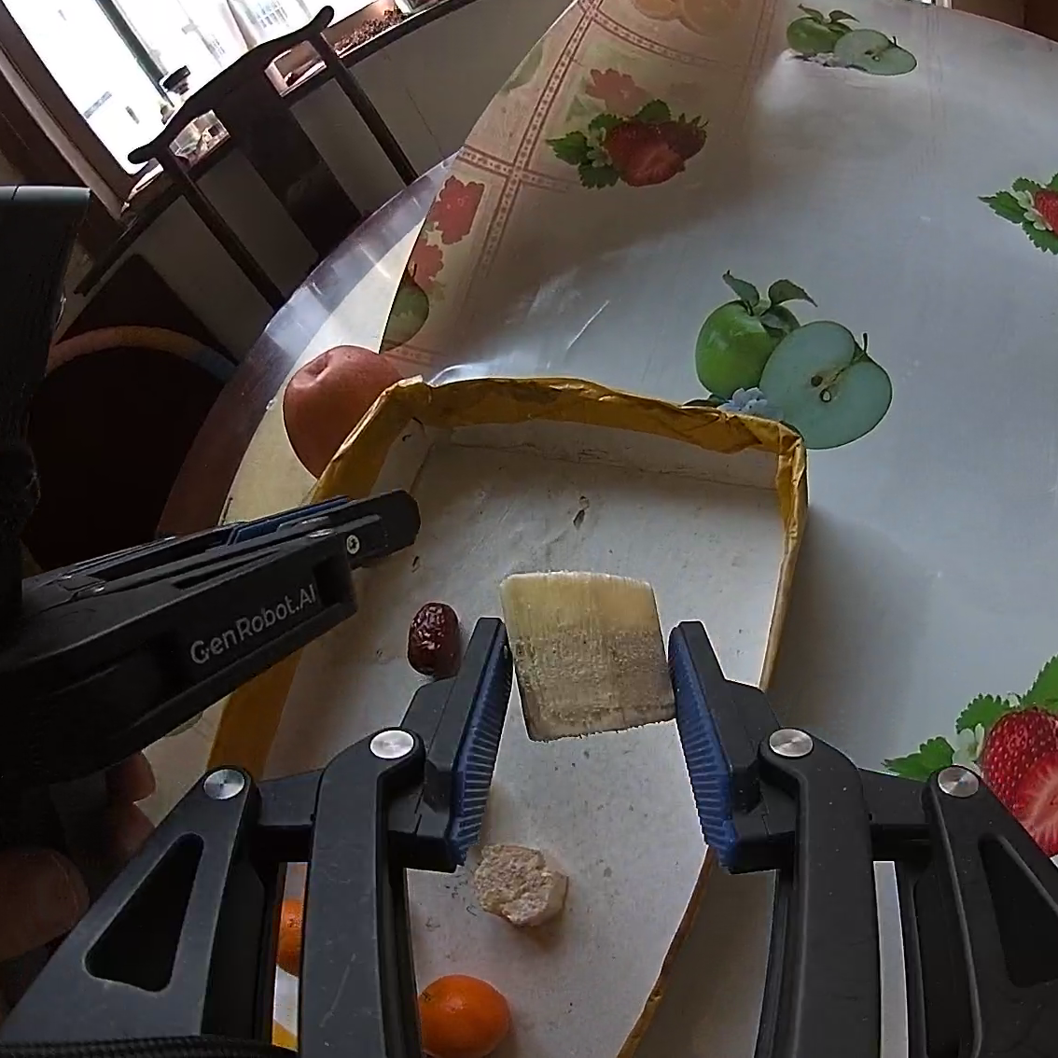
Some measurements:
Would a person facing the camera need to reach to their right to get the tray at (x=786, y=490)?
1. yes 2. no
2.

Which side should I shove the tray at (x=786, y=490) from, right or left, so it slides out of the frame across the more distant side edge?
1. right 2. left
1.

